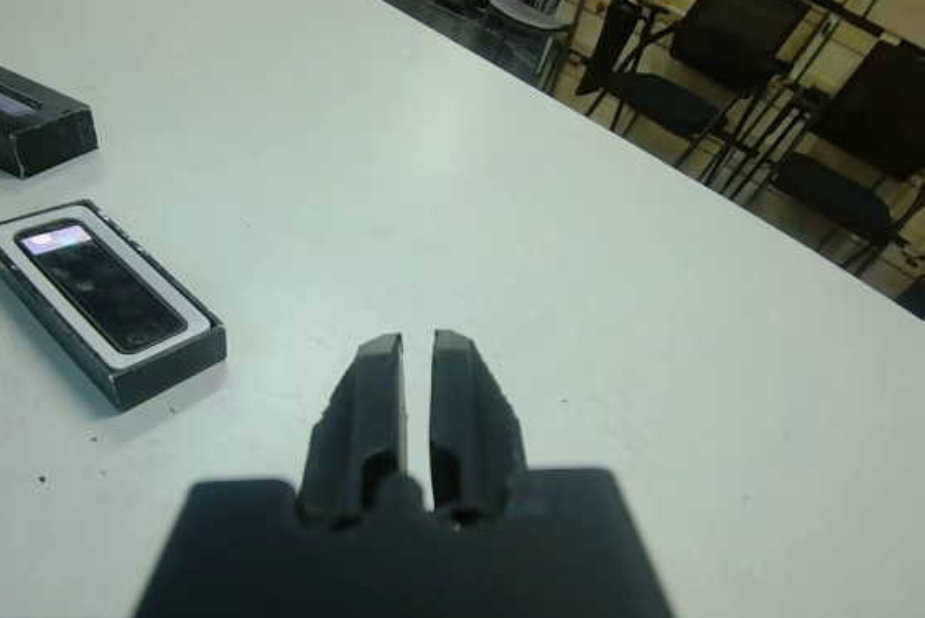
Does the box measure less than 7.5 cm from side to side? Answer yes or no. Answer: yes
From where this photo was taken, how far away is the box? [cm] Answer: 18.1
